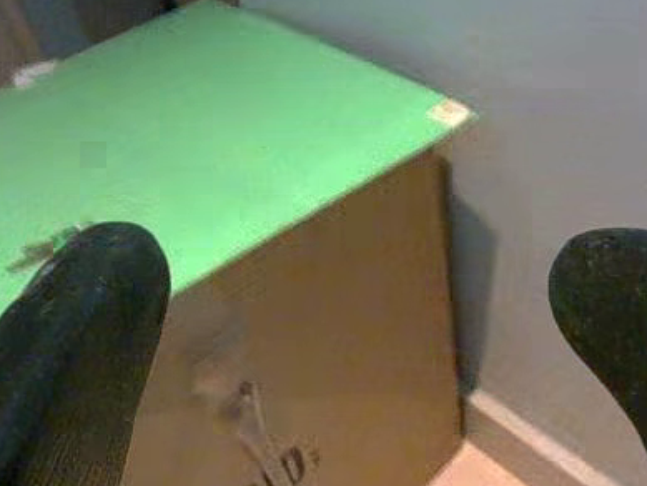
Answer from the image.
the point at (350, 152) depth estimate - 471 millimetres
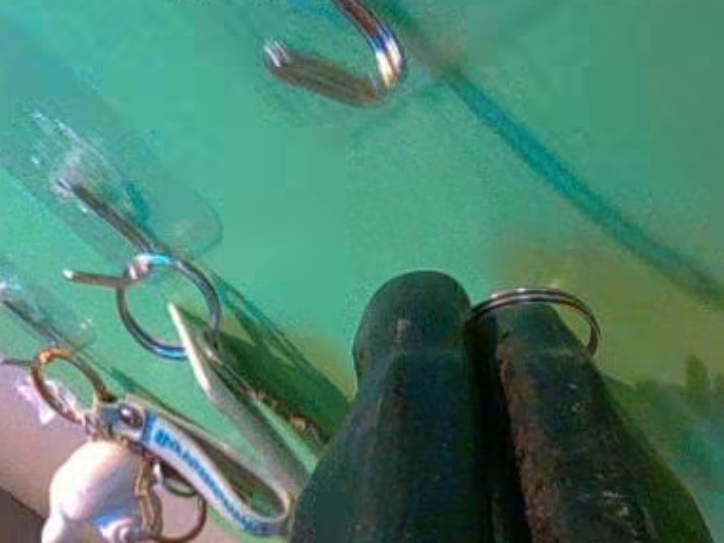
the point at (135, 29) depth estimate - 109 millimetres
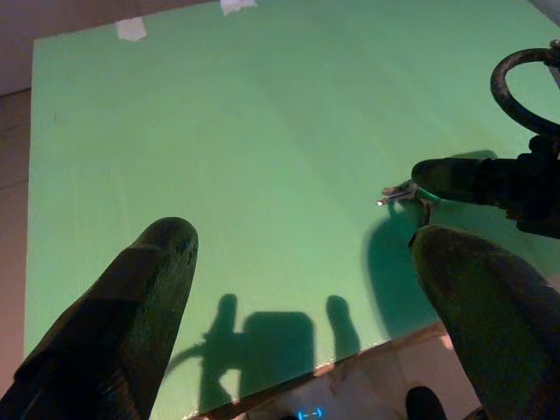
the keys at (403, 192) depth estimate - 305 millimetres
